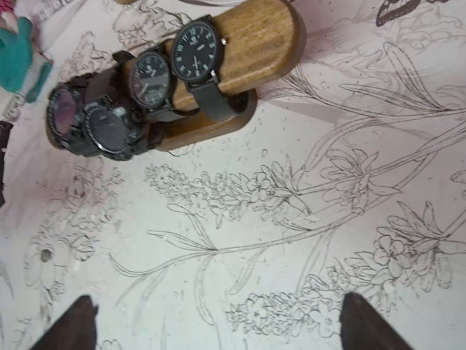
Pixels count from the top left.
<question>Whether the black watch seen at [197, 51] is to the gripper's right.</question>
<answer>No.</answer>
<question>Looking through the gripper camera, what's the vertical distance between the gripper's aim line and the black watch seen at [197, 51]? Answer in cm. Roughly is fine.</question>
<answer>3 up</answer>
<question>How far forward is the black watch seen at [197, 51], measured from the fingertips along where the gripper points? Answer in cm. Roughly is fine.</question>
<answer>16</answer>
